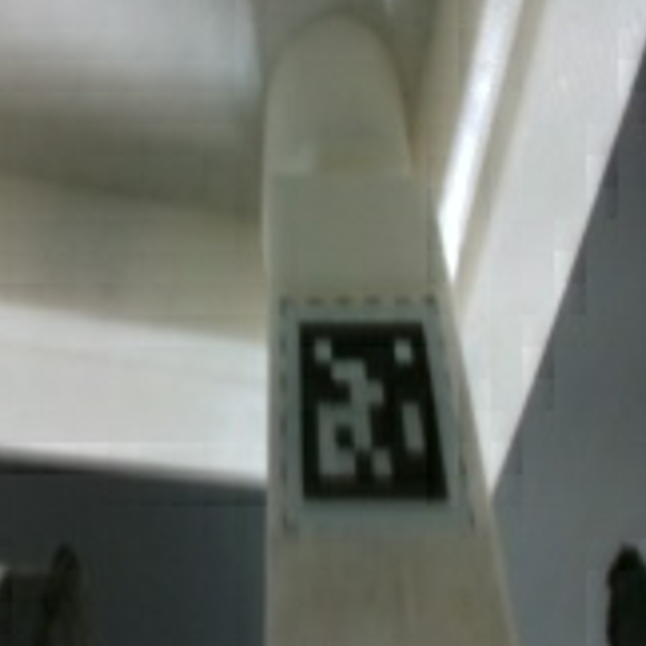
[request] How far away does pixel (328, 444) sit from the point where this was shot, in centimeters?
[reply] It's about 9.1cm away.
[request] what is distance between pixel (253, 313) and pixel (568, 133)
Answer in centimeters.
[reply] About 7.2cm, straight-line.
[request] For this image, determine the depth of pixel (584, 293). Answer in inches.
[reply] About 7.2in from the camera.
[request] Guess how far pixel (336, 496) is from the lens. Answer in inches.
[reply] Maybe 3.4in.
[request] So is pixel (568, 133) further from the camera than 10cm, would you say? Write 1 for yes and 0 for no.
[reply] 1
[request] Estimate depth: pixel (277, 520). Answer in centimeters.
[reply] Pixel (277, 520) sits about 8.5cm away.
